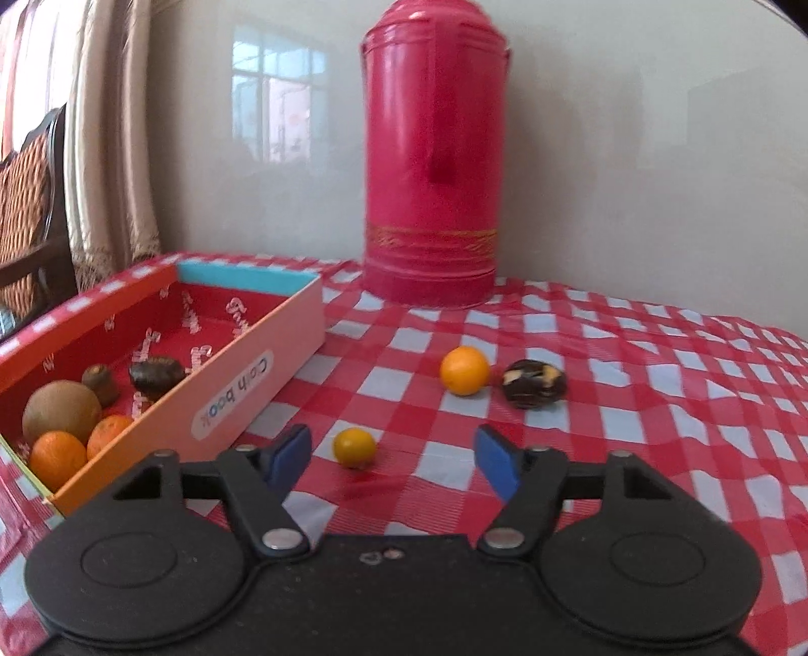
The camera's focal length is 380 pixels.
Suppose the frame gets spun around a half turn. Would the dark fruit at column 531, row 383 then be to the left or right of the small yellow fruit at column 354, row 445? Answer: left
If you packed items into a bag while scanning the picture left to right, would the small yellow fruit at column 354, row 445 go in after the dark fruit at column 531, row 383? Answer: no
